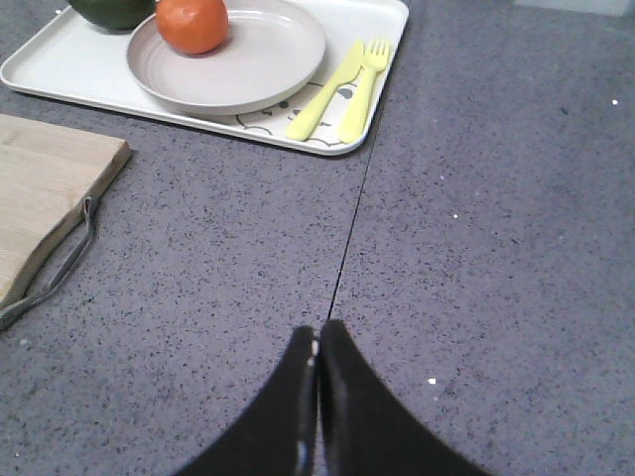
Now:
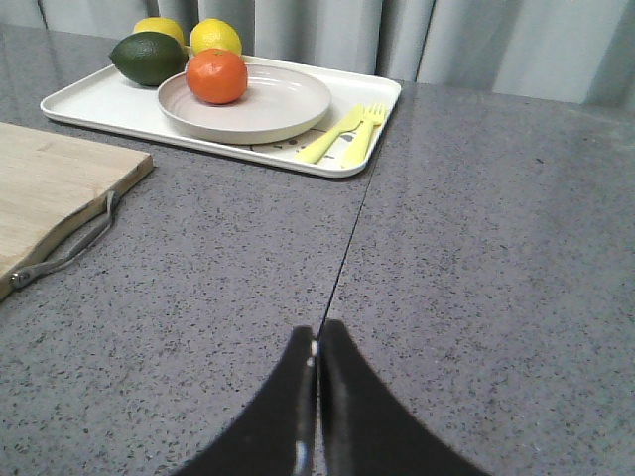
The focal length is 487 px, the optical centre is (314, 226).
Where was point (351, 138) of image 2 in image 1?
[350, 93]
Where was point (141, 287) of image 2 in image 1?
[129, 318]
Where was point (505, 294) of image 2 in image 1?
[513, 306]
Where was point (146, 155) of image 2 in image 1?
[121, 142]
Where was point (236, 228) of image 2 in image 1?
[225, 233]
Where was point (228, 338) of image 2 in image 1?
[221, 380]
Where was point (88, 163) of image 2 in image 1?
[60, 158]
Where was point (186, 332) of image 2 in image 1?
[178, 374]
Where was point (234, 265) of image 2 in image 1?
[225, 283]
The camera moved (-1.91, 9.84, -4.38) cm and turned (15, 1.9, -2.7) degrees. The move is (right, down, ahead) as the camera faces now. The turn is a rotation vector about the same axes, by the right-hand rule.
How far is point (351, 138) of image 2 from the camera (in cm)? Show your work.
Same point in image 1: (350, 93)
Lens distortion: small
Corrected for the turn = (350, 93) rotated by (-15, -1.9, 2.7) degrees = (336, 225)
Shift in y = 225 - 138 = 87 px
Pixels from centre = 225 - 226 = -1 px
Depth = (focal length * move down - pixels from centre * move ahead) / shift = (487 * 9.84 - (-1) * (-4.38)) / 87 = (4792.08 - 4.38) / 87 = 4787.7 / 87 = 55.0 cm
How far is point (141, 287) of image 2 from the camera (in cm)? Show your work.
Same point in image 1: (129, 318)
Lens distortion: small
Corrected for the turn = (129, 318) rotated by (-15, -1.9, 2.7) degrees = (85, 452)
Shift in y = 452 - 287 = 165 px
Pixels from centre = 452 - 226 = 226 px
Depth = (focal length * move down - pixels from centre * move ahead) / shift = (487 * 9.84 - 226 * (-4.38)) / 165 = (4792.08 - (-989.88)) / 165 = 5781.96 / 165 = 35.0 cm
